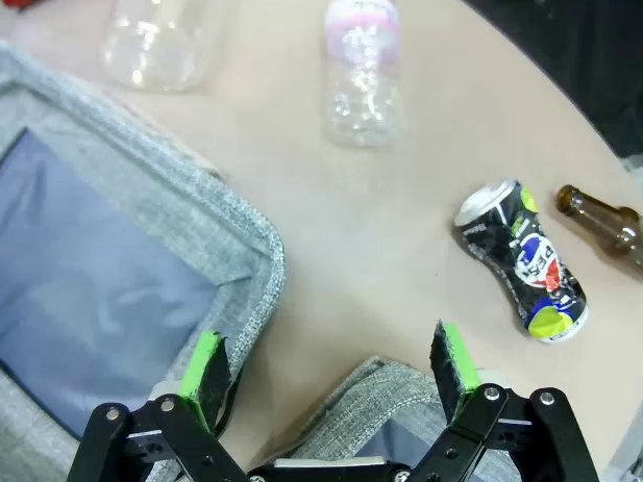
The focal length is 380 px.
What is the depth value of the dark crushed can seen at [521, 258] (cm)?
It's about 24.2 cm away.
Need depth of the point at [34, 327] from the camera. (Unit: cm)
The depth is 22.0 cm.
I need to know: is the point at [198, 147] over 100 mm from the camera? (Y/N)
Y
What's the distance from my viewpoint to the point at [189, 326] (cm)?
The camera is 23.9 cm from the point at [189, 326].
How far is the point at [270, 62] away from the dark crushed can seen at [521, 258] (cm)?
Just about 24.0 cm.
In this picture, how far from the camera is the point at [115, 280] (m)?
That's 0.236 m.
